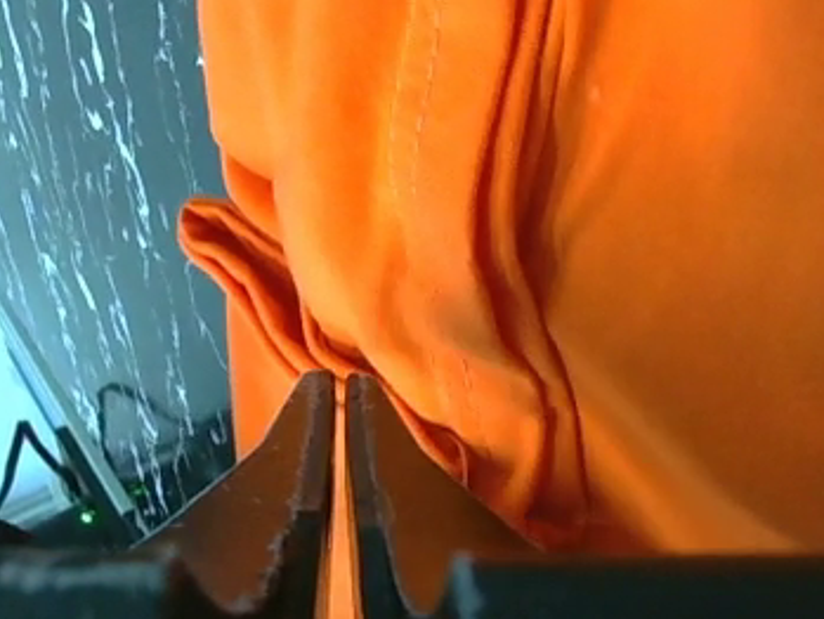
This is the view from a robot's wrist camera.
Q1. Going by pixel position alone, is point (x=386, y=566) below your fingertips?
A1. Yes.

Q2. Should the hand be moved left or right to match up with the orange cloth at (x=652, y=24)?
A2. I'd say right.

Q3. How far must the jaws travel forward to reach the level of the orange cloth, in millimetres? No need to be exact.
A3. 14 mm or so.

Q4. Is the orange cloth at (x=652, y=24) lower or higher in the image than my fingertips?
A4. In the image, the orange cloth at (x=652, y=24) appears higher than the fingertips.

